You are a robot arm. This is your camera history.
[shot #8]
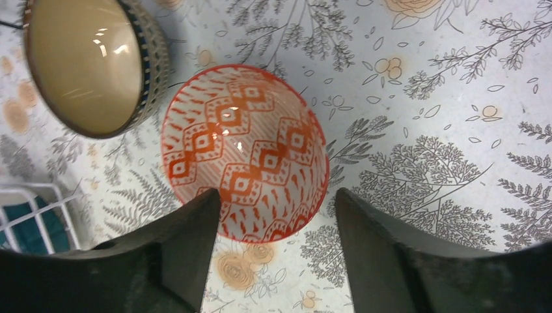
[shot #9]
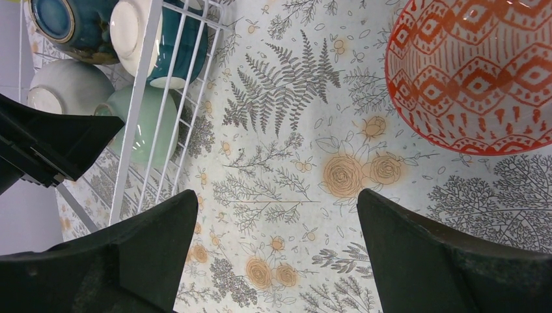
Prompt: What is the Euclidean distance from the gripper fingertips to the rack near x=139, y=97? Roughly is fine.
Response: 177 millimetres, roughly.

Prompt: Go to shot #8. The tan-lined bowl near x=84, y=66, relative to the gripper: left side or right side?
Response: Looks like left.

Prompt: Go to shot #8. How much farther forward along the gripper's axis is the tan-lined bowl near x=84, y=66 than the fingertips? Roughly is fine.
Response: The tan-lined bowl near x=84, y=66 is 126 millimetres ahead.

